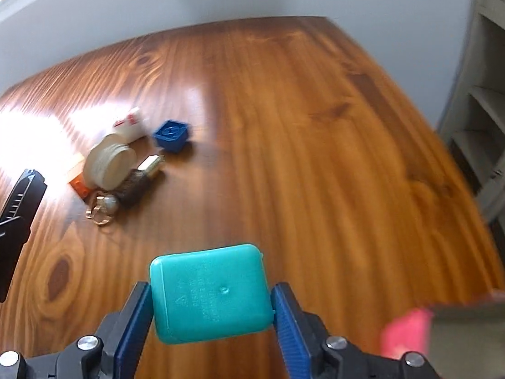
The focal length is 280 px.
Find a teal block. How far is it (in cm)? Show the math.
Location: (210, 293)
Opposite edges: (204, 250), (217, 338)
Size in pixels = sqrt((217 - 204)**2 + (338 - 250)**2) = 89 px
Physical size ~ 3.7 cm
Depth = focal length * physical size / size in pixels = 280 * 3.7 / 89 = 11.6 cm
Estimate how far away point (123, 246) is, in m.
0.26
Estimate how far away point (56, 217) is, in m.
0.30
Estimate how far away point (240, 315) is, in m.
0.10
